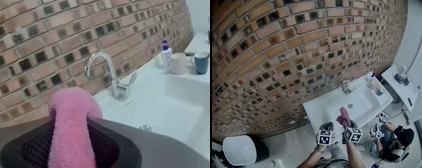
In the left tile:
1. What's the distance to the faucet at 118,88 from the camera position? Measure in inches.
That's 19.8 in.
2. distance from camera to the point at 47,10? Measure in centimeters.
Approximately 32.0 cm.
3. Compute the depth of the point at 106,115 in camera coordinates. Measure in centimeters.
It's about 46.0 cm away.
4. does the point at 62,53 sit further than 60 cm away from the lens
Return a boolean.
False
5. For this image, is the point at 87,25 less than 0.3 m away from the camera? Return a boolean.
False
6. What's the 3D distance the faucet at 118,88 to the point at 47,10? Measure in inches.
Best guess: 18.7 in.
